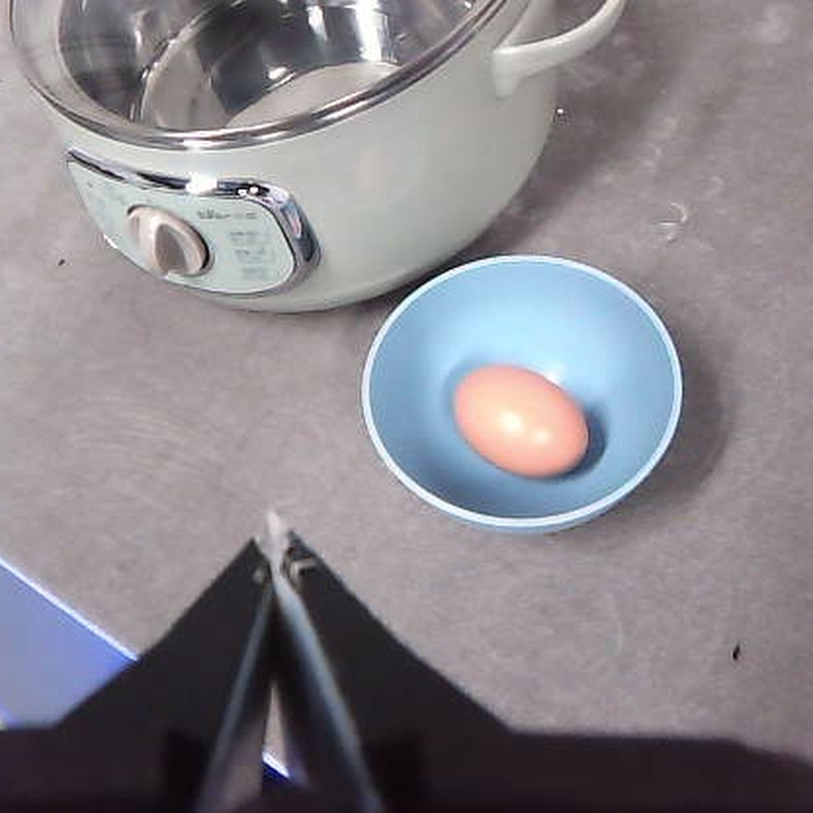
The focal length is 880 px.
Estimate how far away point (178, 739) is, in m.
0.062
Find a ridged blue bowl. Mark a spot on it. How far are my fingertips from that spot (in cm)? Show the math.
Where the fingertips would meet: at (276, 558), depth: about 13.4 cm
Ridged blue bowl: at (511, 321), depth: about 39.0 cm
Ahead = object depth - fingertip depth = 39.0 - 13.4 = 25.6 cm
Right of the fingertips: about 10.3 cm
Down from the fingertips: about -5.5 cm
Distance = sqrt(ahead^2 + right^2 + down^2) = sqrt(25.6^2 + 10.3^2 + (-5.5)^2) = 28.1 cm
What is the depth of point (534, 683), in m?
0.343
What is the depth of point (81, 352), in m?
0.476
